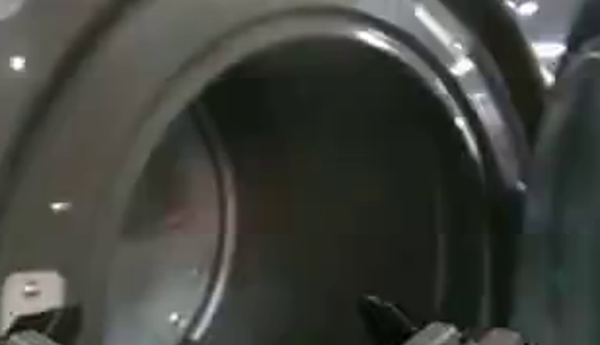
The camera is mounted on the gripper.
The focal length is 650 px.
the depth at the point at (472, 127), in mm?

The camera is 583 millimeters from the point at (472, 127).

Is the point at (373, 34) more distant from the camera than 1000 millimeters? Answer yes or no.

no

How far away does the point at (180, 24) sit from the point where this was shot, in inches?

About 15.4 inches.

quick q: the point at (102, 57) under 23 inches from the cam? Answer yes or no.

yes

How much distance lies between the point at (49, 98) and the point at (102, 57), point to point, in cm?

Looks like 4.0 centimeters.

